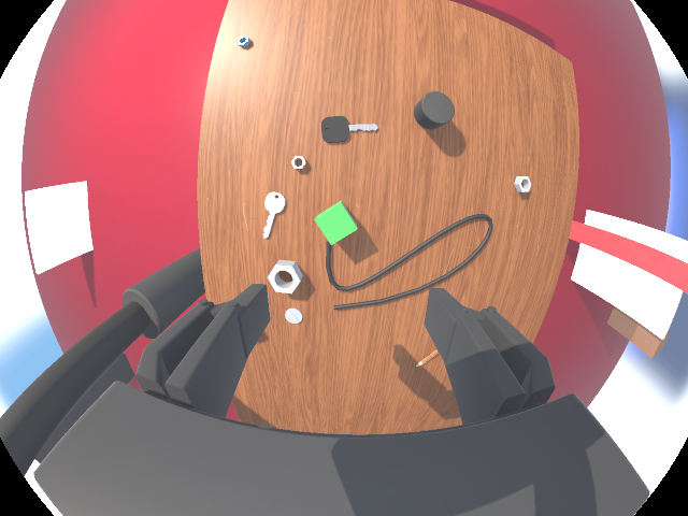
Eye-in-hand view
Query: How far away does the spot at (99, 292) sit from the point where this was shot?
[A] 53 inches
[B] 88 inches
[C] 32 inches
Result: A
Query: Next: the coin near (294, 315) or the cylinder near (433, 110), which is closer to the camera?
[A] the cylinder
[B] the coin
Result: A
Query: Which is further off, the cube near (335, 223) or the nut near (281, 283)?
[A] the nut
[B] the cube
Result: A
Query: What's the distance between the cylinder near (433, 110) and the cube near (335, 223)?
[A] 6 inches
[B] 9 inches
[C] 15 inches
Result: A
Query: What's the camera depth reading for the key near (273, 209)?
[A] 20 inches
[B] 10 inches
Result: B
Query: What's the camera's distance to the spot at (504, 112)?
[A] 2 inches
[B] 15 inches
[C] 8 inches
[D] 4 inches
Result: C
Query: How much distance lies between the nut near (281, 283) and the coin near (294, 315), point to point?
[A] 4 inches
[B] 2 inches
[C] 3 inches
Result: B
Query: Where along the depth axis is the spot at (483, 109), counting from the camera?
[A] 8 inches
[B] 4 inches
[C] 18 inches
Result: A
